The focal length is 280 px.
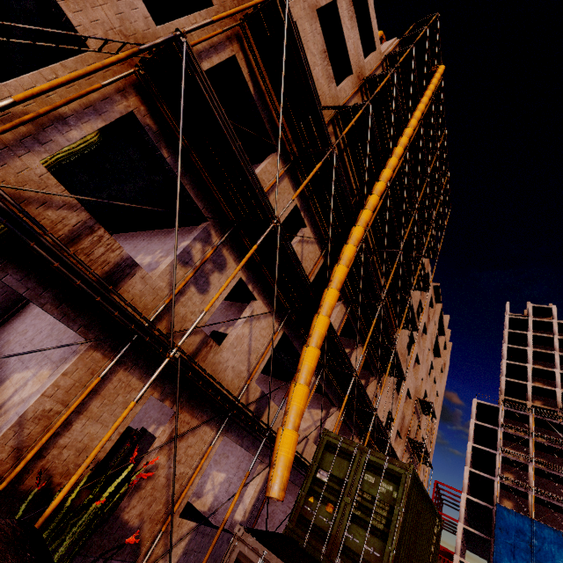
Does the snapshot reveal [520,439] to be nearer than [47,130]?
No

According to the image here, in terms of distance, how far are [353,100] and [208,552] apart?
58.3 ft

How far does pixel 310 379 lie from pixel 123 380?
420 centimetres

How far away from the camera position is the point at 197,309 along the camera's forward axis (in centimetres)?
764

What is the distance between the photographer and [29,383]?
6410 millimetres

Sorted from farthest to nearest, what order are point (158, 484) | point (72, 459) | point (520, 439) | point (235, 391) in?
point (520, 439) → point (235, 391) → point (158, 484) → point (72, 459)

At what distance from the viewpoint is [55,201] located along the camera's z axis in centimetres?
511

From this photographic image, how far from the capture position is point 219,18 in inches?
218

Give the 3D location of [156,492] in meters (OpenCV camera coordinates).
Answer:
(-3.12, 5.25, 7.02)

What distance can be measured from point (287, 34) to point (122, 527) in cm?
1296

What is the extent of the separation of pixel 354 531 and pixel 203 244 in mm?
7754

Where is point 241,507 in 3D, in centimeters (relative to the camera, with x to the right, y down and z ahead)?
(-139, 784, 978)

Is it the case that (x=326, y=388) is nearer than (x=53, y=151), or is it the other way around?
(x=53, y=151)

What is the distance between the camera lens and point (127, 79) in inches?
233

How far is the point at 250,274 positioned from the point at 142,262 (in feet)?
11.2

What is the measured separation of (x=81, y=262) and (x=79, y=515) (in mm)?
5468

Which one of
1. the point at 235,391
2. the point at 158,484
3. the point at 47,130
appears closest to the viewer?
the point at 47,130

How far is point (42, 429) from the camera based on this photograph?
16.9ft

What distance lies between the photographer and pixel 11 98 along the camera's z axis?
334 centimetres

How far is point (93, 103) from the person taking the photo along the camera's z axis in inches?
215

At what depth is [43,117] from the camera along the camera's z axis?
490 centimetres

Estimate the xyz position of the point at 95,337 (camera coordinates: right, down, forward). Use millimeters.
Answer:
(-3798, 1140, 5746)
